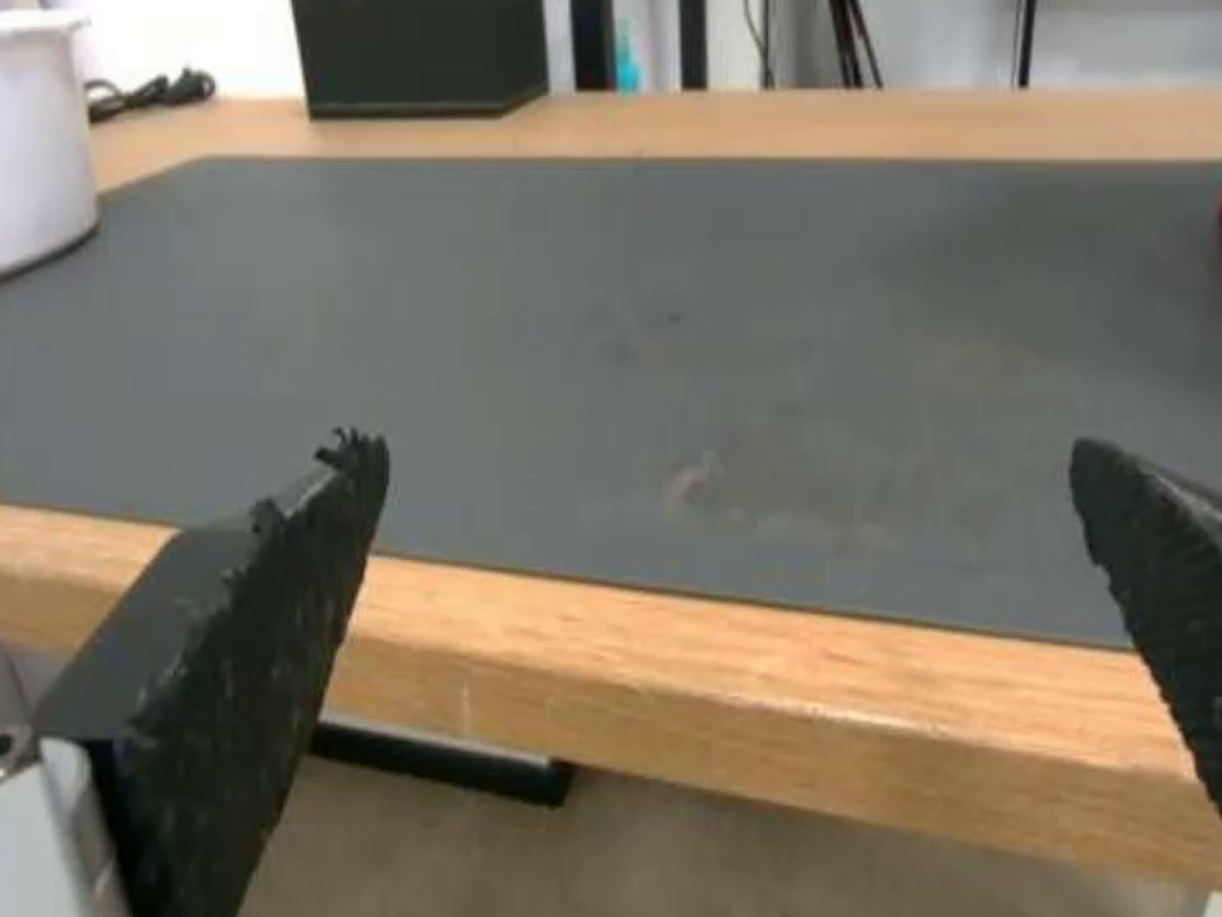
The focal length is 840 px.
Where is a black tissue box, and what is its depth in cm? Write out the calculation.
Pixel: (401, 43)
Opposite edges: (301, 52), (543, 35)
Size in pixels = sqrt((543 - 301)^2 + (52 - 35)^2) = 243 px
Real size ≈ 22.1 cm
Distance from the camera = focal length * real size / size in pixels = 840 * 22.1 / 243 = 76.4 cm
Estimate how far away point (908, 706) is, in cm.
21.2
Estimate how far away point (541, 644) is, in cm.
23.5
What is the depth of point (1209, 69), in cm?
265.1
